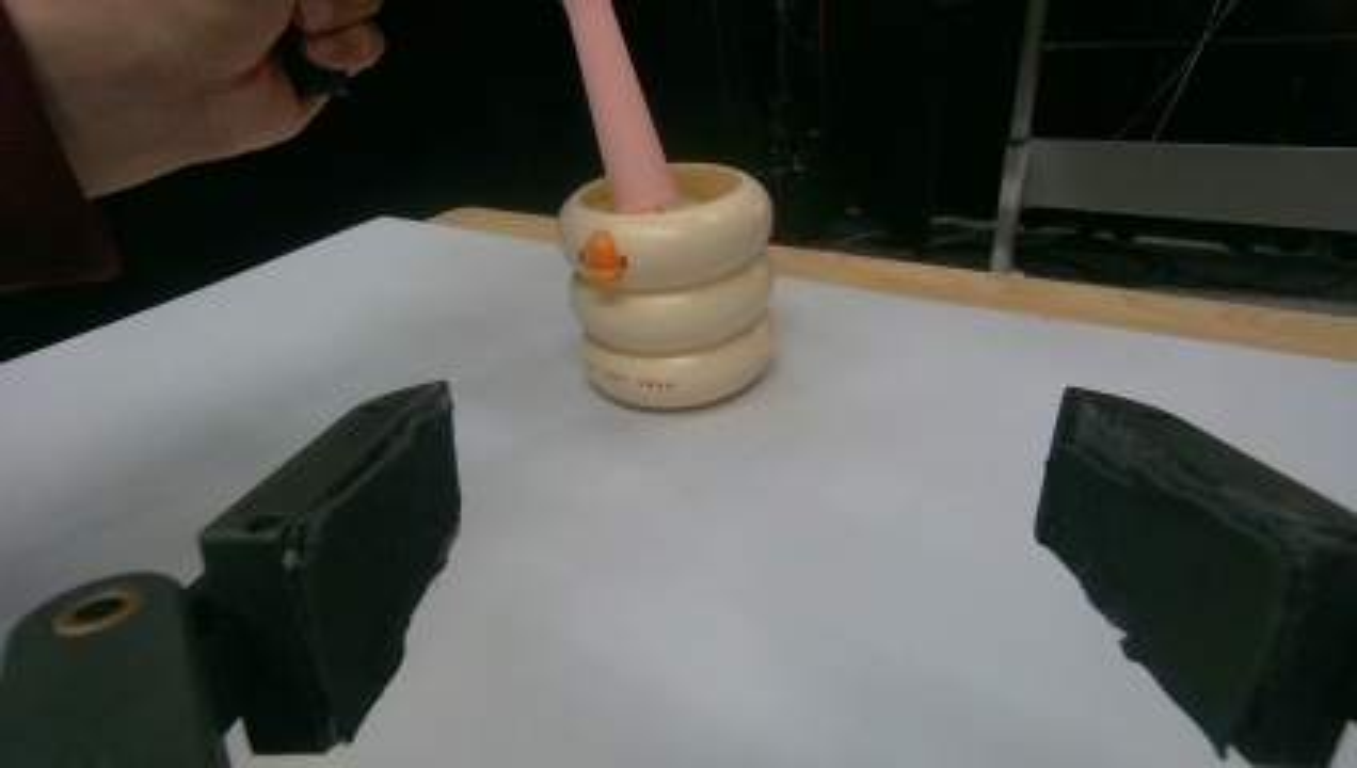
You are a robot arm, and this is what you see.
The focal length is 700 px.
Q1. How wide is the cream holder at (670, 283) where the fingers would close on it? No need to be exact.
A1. 93 millimetres

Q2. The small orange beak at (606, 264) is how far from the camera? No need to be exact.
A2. 297 millimetres

